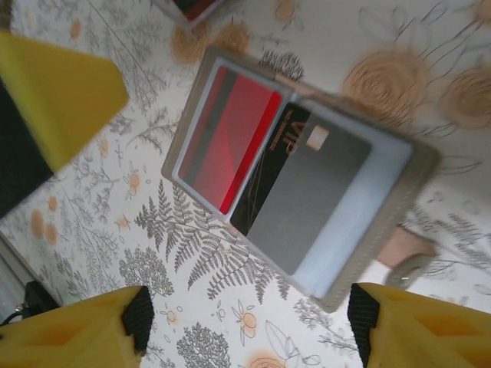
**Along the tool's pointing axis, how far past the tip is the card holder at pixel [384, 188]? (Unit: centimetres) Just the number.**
5.9

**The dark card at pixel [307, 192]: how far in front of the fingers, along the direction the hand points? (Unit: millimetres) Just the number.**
79

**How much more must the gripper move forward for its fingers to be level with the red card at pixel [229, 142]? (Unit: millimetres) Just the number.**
119

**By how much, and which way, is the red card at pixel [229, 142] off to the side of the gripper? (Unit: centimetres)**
1.2 to the left

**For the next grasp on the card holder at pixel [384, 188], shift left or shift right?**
right

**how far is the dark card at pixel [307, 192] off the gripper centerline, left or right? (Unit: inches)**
1.3 to the right

